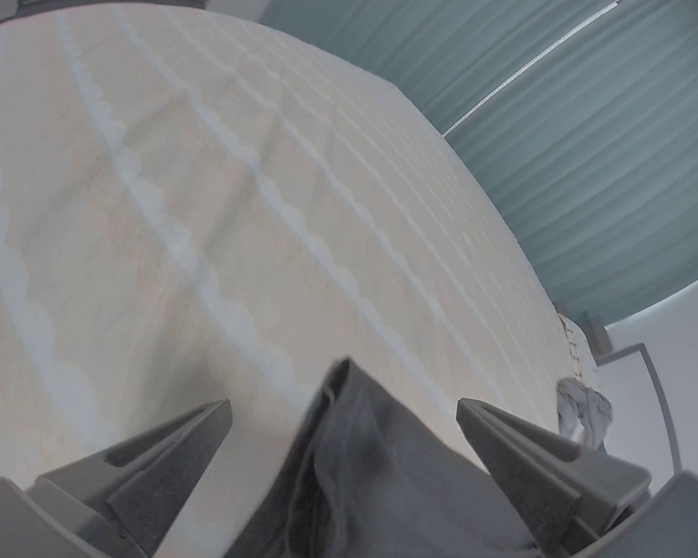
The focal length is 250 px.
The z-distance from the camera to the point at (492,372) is 256 millimeters.
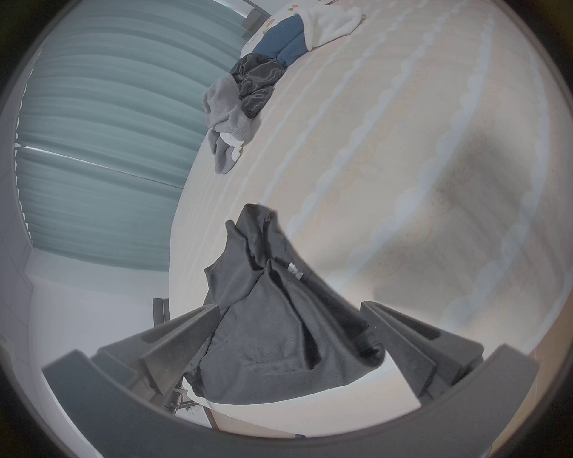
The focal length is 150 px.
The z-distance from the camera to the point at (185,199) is 867 millimeters.
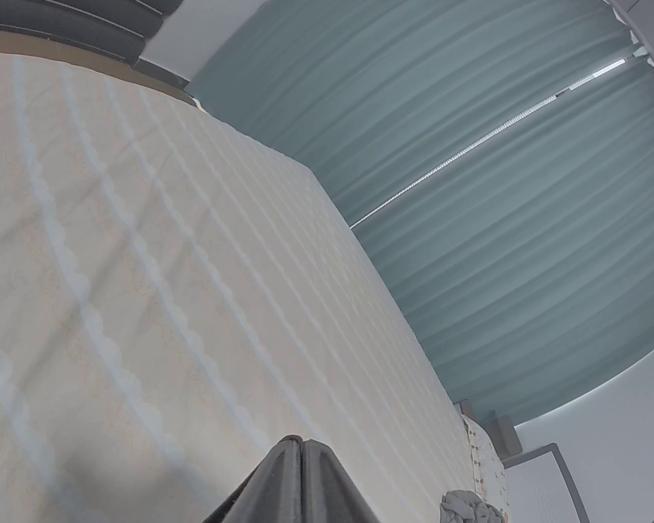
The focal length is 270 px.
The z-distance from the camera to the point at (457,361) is 1482 millimeters.
